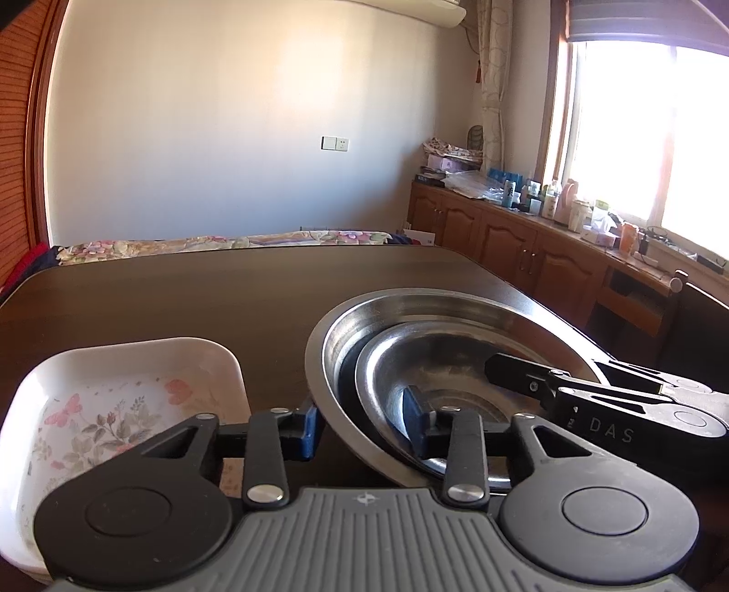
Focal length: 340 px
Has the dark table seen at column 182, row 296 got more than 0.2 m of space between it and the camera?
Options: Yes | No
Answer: Yes
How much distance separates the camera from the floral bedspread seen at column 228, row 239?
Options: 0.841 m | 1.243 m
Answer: 1.243 m
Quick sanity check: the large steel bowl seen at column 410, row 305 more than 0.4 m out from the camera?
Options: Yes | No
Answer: No
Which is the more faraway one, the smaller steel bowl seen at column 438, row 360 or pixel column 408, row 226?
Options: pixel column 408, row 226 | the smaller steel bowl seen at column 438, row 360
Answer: pixel column 408, row 226
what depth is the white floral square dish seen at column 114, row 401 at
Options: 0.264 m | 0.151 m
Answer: 0.151 m
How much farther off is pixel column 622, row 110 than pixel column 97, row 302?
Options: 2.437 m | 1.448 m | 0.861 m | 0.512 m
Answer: 0.861 m
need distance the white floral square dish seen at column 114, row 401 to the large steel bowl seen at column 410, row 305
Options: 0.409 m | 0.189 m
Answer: 0.189 m
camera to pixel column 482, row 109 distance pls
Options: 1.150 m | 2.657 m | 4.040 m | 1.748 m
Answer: 1.748 m
